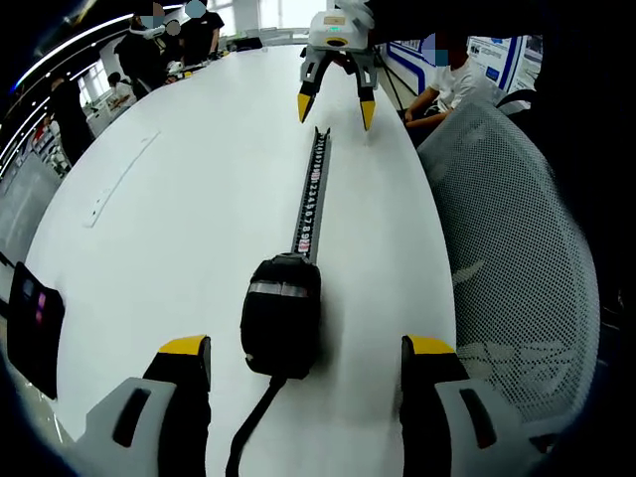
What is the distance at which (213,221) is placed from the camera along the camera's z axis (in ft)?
0.77

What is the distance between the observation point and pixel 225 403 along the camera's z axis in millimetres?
138

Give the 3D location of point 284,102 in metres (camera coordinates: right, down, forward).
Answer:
(-0.068, -0.327, 0.409)

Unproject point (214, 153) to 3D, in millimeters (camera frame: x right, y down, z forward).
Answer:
(-169, -152, 306)

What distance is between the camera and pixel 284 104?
15.89 inches

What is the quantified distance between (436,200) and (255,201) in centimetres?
26.8

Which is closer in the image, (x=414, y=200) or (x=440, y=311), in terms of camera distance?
(x=440, y=311)

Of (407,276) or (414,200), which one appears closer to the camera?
(407,276)

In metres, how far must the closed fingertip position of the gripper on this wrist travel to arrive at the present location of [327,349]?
0.07

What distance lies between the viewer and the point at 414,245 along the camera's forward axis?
8.97 inches

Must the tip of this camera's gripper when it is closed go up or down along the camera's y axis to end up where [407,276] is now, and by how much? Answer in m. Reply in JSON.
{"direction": "up", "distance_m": 0.022}

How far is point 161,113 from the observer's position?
0.45 meters

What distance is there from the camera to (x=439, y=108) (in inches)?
35.83

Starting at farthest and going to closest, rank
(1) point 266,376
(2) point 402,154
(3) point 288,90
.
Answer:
(3) point 288,90 > (2) point 402,154 > (1) point 266,376

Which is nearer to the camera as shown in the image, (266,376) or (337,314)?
(266,376)

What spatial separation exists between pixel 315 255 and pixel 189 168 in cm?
25.9

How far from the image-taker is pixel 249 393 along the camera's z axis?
0.479ft

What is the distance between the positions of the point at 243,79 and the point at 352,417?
89.4 cm

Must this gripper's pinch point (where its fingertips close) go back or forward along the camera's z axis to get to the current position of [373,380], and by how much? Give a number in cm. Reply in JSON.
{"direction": "forward", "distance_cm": 4.0}

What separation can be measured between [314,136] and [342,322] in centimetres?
29.4

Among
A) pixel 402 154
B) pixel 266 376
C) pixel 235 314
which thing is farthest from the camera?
pixel 402 154

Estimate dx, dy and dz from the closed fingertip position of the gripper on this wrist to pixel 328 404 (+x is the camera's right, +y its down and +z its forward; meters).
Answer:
(0.009, 0.082, 0.028)

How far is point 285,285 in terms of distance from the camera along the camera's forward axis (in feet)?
0.35

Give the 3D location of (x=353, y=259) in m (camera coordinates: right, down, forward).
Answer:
(0.041, 0.018, 0.217)

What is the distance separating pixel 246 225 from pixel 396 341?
7.96 inches

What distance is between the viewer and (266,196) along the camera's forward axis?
10.12 inches

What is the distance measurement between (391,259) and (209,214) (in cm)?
22.4
